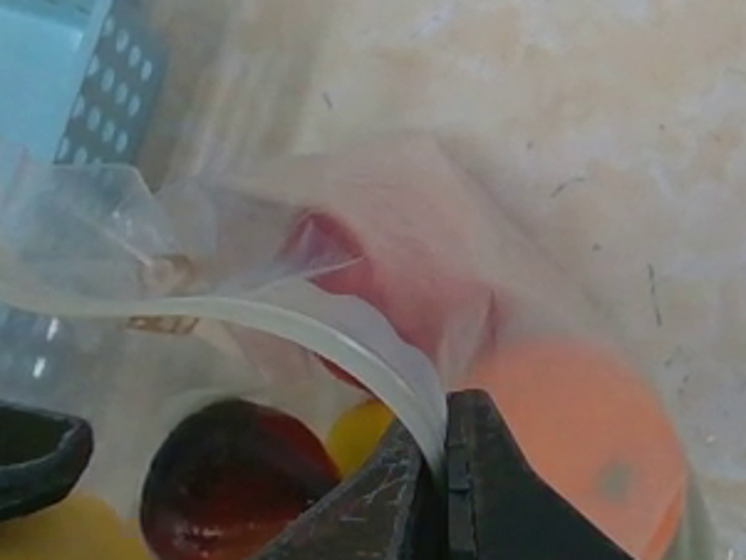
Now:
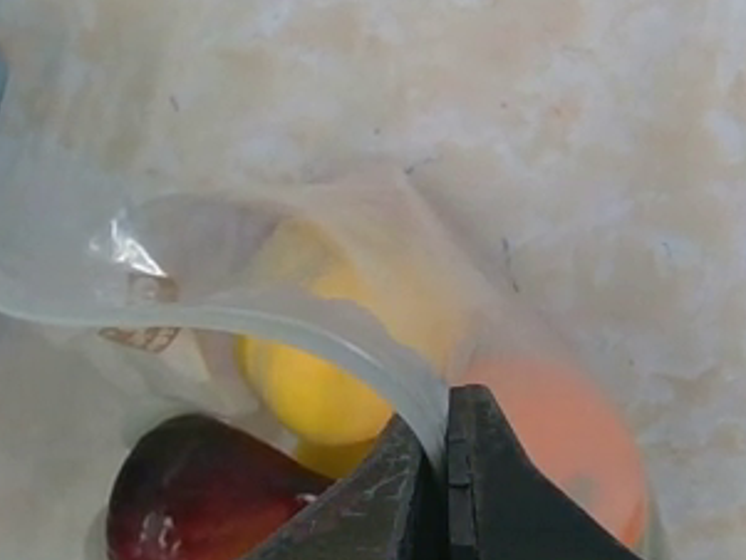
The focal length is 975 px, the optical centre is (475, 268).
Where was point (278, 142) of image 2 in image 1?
[429, 148]
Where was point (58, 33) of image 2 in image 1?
[219, 21]
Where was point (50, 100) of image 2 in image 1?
[208, 89]
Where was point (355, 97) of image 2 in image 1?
[510, 108]
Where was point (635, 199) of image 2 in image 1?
out of view
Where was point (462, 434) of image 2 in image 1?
on the gripper
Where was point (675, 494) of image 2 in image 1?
out of view
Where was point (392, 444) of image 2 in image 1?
on the gripper
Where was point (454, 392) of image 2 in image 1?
on the gripper
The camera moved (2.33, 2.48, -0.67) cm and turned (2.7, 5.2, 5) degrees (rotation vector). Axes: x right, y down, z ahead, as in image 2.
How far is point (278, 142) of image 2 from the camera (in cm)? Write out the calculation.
In image 1: (429, 148)
Lens distortion: small
Corrected for the turn = (429, 148) rotated by (-2.7, -5.2, -5) degrees = (332, 202)
Shift in y = 202 - 142 = 60 px
Pixels from centre = 202 - 268 = -66 px
Depth = (focal length * move down - pixels from centre * move ahead) / shift = (975 * 2.48 - (-66) * (-0.67)) / 60 = (2418 - 44.22) / 60 = 2373.78 / 60 = 39.6 cm
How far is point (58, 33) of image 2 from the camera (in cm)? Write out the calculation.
In image 1: (219, 21)
Lens distortion: small
Corrected for the turn = (219, 21) rotated by (-2.7, -5.2, -5) degrees = (106, 90)
Shift in y = 90 - 33 = 57 px
Pixels from centre = 90 - 268 = -178 px
Depth = (focal length * move down - pixels from centre * move ahead) / shift = (975 * 2.48 - (-178) * (-0.67)) / 57 = (2418 - 119.26) / 57 = 2298.74 / 57 = 40.3 cm
